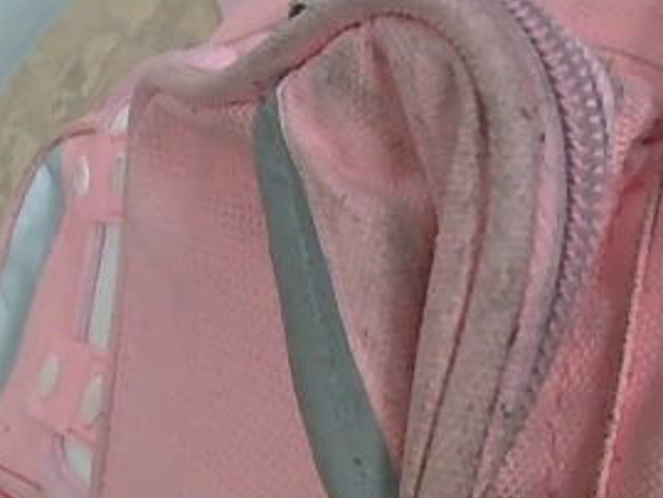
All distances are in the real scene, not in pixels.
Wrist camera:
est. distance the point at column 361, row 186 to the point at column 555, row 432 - 0.033 m.
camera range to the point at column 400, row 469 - 0.084 m.
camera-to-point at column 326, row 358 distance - 0.096 m.
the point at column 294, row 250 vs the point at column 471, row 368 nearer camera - The point at column 471, row 368.
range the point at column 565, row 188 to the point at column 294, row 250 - 0.030 m.
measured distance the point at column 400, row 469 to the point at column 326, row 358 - 0.015 m.
